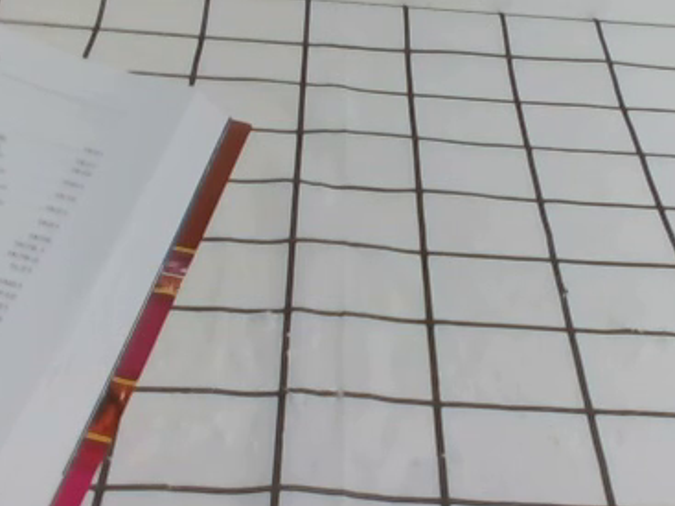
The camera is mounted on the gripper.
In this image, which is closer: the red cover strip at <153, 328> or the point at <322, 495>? point at <322, 495>
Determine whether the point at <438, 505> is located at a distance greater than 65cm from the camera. Nope
